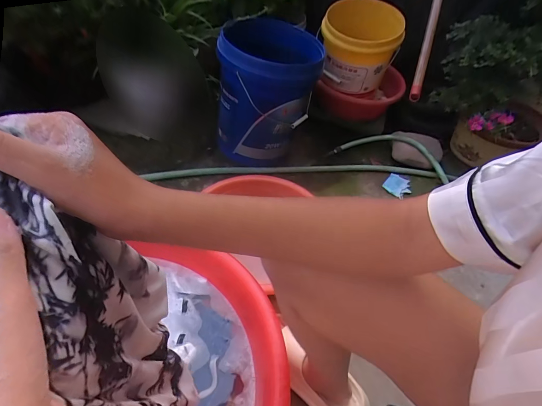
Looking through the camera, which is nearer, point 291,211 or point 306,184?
point 291,211

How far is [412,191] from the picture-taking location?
106.9cm

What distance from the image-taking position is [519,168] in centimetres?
21.4

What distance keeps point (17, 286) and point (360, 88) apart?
1.127m

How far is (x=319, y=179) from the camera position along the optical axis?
1.062m

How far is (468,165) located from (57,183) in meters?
1.244

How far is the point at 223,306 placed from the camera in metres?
0.631

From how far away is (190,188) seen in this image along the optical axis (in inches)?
41.04

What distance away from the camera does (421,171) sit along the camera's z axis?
111.3cm

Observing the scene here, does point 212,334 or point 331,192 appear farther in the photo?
point 331,192

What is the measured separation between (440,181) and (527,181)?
99.2 centimetres

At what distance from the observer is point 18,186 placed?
18.0cm

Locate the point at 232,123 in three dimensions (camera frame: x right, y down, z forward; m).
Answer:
(-0.120, -0.253, 1.014)

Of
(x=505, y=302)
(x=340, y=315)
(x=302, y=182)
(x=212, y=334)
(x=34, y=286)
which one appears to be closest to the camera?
(x=34, y=286)

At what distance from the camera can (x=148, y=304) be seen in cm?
31.6

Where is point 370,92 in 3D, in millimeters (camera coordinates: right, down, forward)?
(355, -393, 1142)

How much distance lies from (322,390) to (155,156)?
0.818 m

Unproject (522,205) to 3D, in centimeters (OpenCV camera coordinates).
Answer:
(16.5, 0.2, 21.1)

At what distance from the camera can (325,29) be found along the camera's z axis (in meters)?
1.012

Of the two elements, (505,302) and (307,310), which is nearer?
(505,302)

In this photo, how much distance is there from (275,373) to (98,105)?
1.046 m

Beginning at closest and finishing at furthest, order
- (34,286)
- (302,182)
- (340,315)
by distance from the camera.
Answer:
1. (34,286)
2. (340,315)
3. (302,182)
